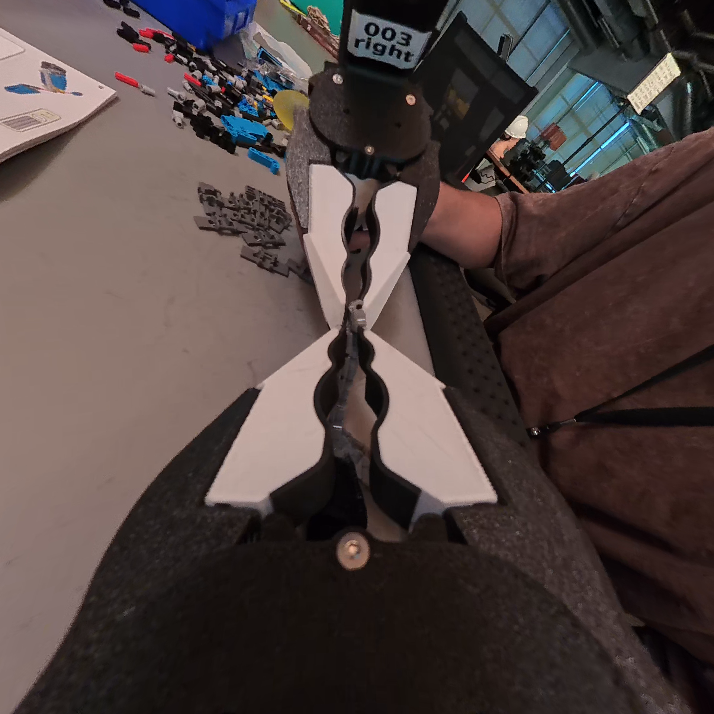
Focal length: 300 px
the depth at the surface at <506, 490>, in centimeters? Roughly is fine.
approximately 7 centimeters
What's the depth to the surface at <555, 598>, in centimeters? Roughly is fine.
approximately 5 centimeters
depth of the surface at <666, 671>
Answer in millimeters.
approximately 250 millimeters
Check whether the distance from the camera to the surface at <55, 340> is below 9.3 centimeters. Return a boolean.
false
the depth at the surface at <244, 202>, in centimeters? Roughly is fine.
approximately 26 centimeters
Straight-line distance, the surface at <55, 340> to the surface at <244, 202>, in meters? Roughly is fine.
approximately 0.18 meters
